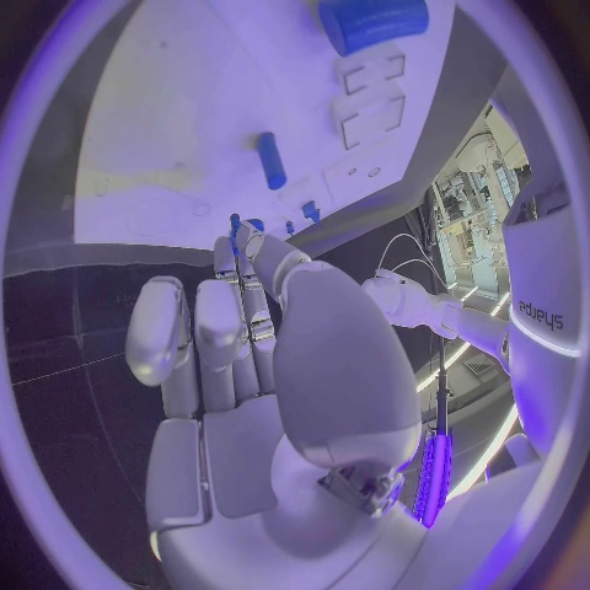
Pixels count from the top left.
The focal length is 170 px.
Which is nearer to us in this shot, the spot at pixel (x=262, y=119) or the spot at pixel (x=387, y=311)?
the spot at pixel (x=262, y=119)
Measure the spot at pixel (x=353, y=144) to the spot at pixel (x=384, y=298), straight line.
30.9 cm
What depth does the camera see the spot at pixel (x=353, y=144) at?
13.8 cm
